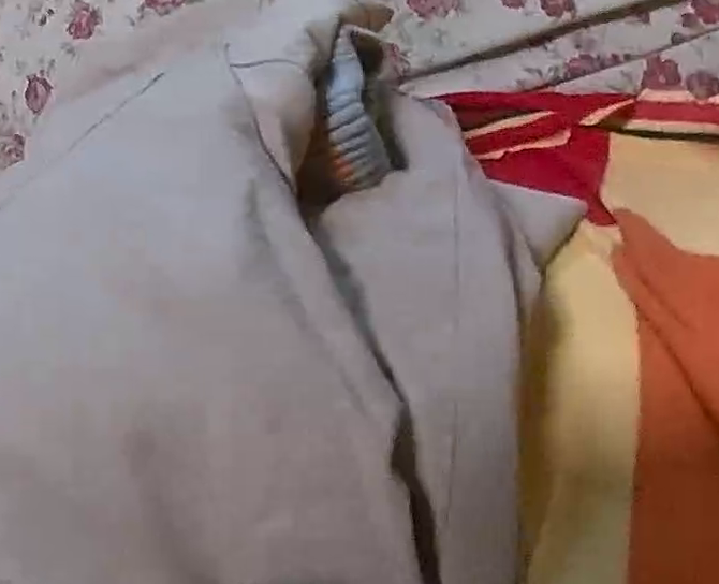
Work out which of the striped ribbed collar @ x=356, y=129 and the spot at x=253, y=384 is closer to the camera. spot at x=253, y=384
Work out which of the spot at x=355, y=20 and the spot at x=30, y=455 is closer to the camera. spot at x=30, y=455
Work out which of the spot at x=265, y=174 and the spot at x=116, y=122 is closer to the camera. spot at x=265, y=174
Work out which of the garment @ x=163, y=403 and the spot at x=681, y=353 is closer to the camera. garment @ x=163, y=403
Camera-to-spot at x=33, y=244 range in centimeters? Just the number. 14.9
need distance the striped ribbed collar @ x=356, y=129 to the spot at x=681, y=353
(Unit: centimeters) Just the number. 9.9
